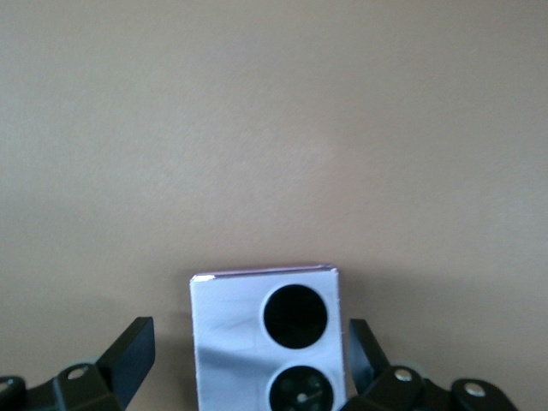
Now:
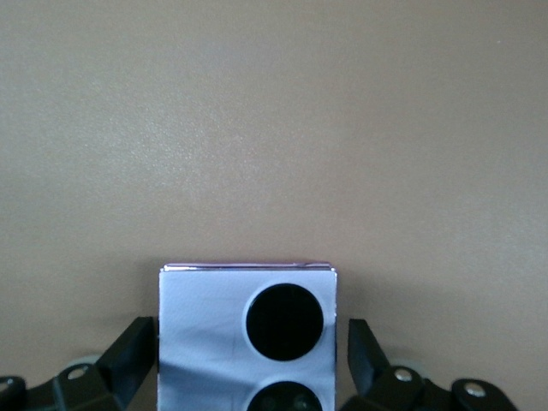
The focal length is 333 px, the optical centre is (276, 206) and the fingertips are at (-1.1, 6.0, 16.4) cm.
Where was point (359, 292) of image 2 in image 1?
[361, 286]
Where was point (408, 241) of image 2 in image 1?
[403, 238]
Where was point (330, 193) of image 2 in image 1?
[329, 203]
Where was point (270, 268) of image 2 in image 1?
[279, 272]
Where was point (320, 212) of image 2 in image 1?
[321, 220]
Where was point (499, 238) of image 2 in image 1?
[488, 230]
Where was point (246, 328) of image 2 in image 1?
[264, 323]
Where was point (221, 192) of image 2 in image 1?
[234, 210]
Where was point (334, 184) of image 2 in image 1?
[331, 194]
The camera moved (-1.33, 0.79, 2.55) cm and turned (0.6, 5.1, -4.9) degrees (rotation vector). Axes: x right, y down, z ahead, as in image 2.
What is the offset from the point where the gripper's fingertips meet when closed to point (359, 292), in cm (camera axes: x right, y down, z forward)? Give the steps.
In image 1: (361, 286)
Lens distortion: small
Without the rotation = (361, 286) rotated by (-0.6, -5.1, 4.9) degrees = (323, 294)
Disparity in x = 323 - 359 = -36 px
Pixels from centre = 323 - 276 = 47 px
Depth = (focal length * move right - pixels from centre * move ahead) / disparity = (333 * (-1.33) - 47 * 2.55) / (-36) = (-442.89 - 119.85) / (-36) = -562.74 / (-36) = 15.6 cm
Right of the camera = (x - centre x) * depth / focal length = (359 - 276) * 15.6 / 333 = 3.9 cm
Down from the camera = (y - centre y) * depth / focal length = (292 - 206) * 15.6 / 333 = 4.0 cm
Offset = (right, down, depth) - fingertips = (3.9, 4.0, 15.6) - (-1.1, 6.0, 16.4) = (5.0, -2.0, -0.8) cm
Between the fingers? no
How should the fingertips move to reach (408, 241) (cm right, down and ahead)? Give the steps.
In image 1: (403, 238)
Lens distortion: small
Without the rotation = (403, 238) rotated by (-0.6, -5.1, 4.9) degrees = (367, 250)
Disparity in x = 367 - 408 = -41 px
Pixels from centre = 367 - 276 = 91 px
Depth = (focal length * move right - pixels from centre * move ahead) / disparity = (333 * (-1.33) - 91 * 2.55) / (-41) = (-442.89 - 232.05) / (-41) = -674.94 / (-41) = 16.5 cm
Right of the camera = (x - centre x) * depth / focal length = (408 - 276) * 16.5 / 333 = 6.5 cm
Down from the camera = (y - centre y) * depth / focal length = (241 - 206) * 16.5 / 333 = 1.7 cm
Offset = (right, down, depth) - fingertips = (6.5, 1.7, 16.5) - (-1.1, 6.0, 16.4) = (7.6, -4.3, 0.1) cm
Between the fingers? no
